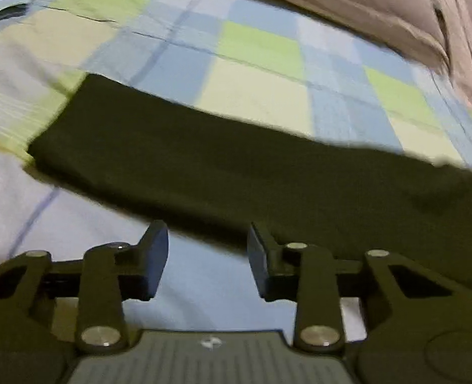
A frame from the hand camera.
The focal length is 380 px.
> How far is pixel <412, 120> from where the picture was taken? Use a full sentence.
From the viewpoint of this photo, pixel <412, 120> is 604 mm away.
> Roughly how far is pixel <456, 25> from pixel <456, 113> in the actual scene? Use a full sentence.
The estimated distance from pixel <456, 113> to pixel <456, 25> is 356 mm.
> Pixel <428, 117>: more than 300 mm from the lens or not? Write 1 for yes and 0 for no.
1
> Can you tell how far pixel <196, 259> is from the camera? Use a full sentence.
From the lens, pixel <196, 259> is about 273 mm away.
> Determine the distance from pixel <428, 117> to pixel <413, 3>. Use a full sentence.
The 3D distance between pixel <428, 117> and pixel <413, 3> comes to 370 mm.
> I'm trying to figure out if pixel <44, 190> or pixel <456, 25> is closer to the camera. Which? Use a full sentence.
Weighing pixel <44, 190> against pixel <456, 25> for camera distance, the nearer is pixel <44, 190>.
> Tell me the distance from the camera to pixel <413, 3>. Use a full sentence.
The image puts pixel <413, 3> at a depth of 788 mm.
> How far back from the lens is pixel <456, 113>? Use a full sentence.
Looking through the camera, pixel <456, 113> is about 709 mm away.
